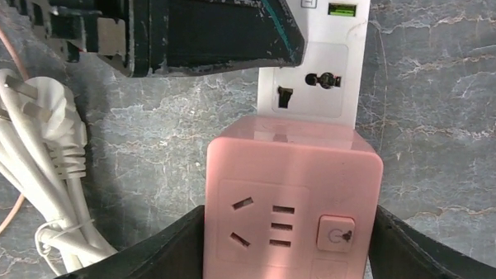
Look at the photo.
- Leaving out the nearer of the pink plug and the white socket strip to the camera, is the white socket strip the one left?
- yes
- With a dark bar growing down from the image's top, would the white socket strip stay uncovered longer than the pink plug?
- no
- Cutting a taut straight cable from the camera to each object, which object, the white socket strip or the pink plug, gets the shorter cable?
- the pink plug
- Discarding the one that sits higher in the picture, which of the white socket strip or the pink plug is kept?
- the pink plug
